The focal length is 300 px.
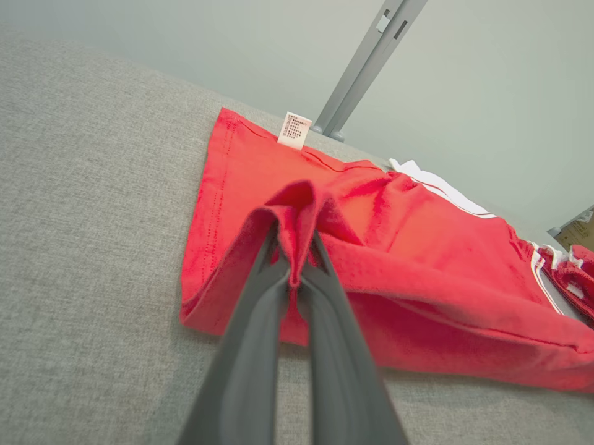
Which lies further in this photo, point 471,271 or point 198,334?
point 471,271

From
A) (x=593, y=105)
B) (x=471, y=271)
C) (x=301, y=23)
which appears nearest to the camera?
(x=471, y=271)

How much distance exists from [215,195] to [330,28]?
0.455 metres

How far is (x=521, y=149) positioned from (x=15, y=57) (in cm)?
93.4

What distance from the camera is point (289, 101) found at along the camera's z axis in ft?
1.934

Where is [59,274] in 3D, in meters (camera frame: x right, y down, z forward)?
(-0.107, 0.024, 0.130)

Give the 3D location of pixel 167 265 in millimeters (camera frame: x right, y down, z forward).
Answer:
(-68, 23, 157)

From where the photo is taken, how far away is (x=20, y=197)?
142mm

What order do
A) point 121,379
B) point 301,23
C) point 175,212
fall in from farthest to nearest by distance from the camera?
point 301,23 → point 175,212 → point 121,379

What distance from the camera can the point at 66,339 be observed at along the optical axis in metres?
0.118

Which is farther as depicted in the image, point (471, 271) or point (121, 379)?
point (471, 271)

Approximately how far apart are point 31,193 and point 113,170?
44mm

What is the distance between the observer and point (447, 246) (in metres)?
0.276

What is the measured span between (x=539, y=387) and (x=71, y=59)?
1.501 feet

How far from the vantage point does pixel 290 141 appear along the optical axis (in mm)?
282

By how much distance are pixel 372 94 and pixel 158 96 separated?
47.8 centimetres

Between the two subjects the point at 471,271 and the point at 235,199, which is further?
the point at 471,271

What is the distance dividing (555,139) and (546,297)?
61.4 centimetres

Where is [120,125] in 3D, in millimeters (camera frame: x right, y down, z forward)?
(-127, -70, 208)

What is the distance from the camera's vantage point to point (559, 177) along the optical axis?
823mm

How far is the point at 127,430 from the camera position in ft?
0.364

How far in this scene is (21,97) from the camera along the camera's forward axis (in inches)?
7.18

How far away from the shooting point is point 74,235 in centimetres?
14.4
